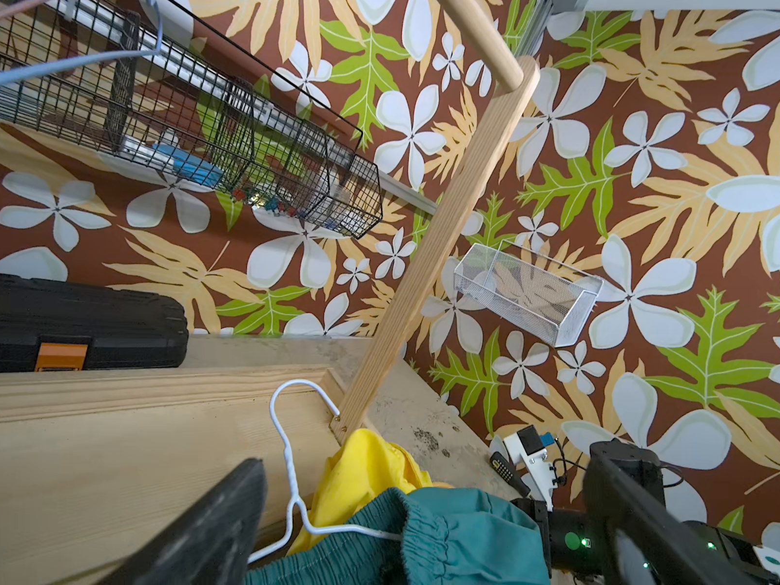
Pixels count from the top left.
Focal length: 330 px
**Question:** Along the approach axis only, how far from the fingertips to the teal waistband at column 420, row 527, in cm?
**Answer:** 7.5cm

